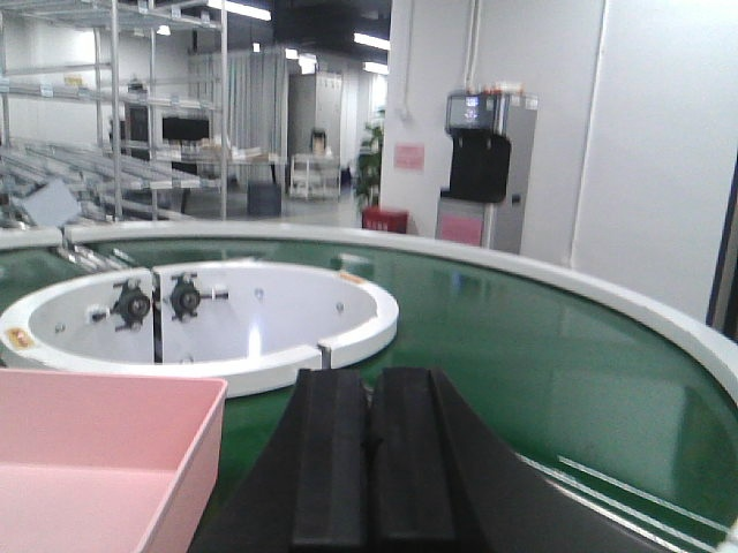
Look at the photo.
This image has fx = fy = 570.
Comparing the pink bin at x=98, y=462 with the point at x=197, y=322, the object at greater depth is the point at x=197, y=322.
From the pink bin at x=98, y=462 to the point at x=649, y=168 it is 3.12 m.
Along the camera's viewing axis, the point at x=709, y=409 is 0.74 m out.
The point at x=649, y=168 appears at a camera distance of 3.05 m.
Between the point at x=615, y=35 and the point at x=709, y=409, the distance is 2.85 m.
